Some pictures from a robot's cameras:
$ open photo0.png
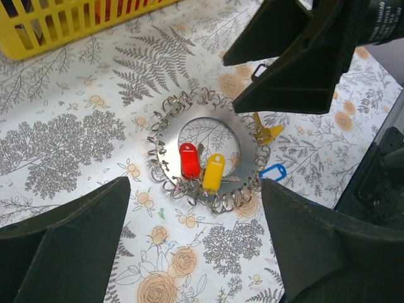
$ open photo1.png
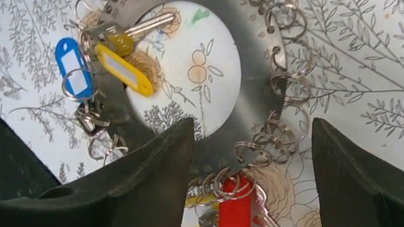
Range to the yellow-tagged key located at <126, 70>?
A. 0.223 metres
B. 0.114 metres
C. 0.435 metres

A. 0.223 metres

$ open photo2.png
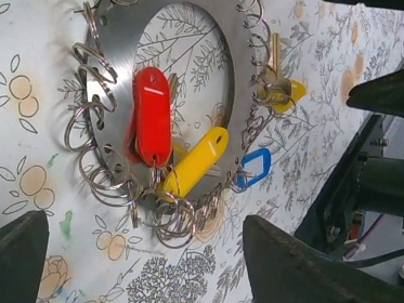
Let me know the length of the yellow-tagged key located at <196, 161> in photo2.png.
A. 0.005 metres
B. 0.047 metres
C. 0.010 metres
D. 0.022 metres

B. 0.047 metres

